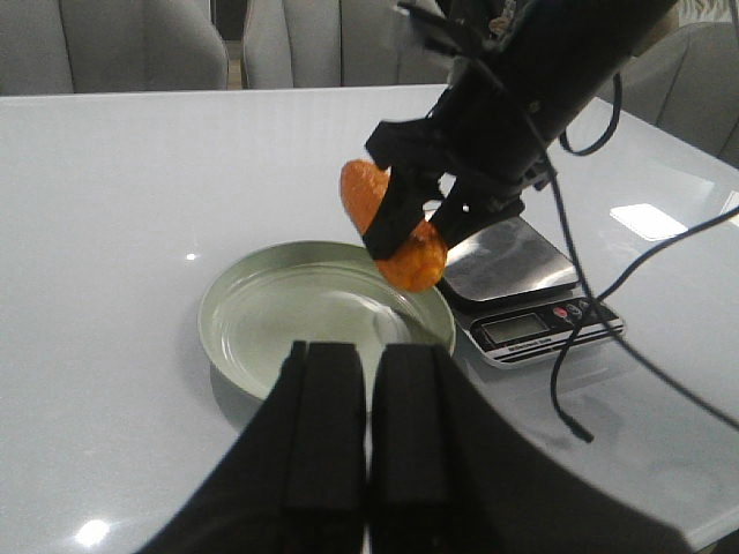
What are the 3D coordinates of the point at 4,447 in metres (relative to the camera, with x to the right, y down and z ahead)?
(-0.223, 0.119, 0.347)

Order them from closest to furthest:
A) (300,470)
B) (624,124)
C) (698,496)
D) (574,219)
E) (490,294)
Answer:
(300,470), (698,496), (490,294), (574,219), (624,124)

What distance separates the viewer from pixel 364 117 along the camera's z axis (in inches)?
33.96

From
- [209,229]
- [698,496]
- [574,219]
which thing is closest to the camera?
[698,496]

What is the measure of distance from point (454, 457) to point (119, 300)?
0.439 meters

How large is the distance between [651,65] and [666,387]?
0.813 meters

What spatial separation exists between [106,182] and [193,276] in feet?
0.646

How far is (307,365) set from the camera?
4.09 inches

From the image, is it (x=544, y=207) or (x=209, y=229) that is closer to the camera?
(x=209, y=229)

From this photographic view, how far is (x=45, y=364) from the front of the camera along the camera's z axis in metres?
0.402

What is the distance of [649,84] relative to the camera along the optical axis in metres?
1.068

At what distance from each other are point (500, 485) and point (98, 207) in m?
0.586

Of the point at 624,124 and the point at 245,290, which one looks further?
the point at 624,124

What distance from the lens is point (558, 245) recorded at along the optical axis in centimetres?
62.1

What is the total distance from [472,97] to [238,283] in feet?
0.819

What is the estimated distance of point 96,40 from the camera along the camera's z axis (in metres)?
1.010

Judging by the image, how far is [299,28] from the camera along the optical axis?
115.3cm

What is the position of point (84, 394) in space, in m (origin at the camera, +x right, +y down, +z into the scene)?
(-0.192, 0.096, 0.385)

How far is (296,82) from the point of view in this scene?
1.184 metres

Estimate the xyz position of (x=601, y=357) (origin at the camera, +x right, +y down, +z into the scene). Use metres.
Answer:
(0.194, 0.089, 0.480)

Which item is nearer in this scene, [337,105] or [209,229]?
[209,229]

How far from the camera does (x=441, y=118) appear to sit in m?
0.337

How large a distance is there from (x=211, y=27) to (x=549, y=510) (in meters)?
1.089
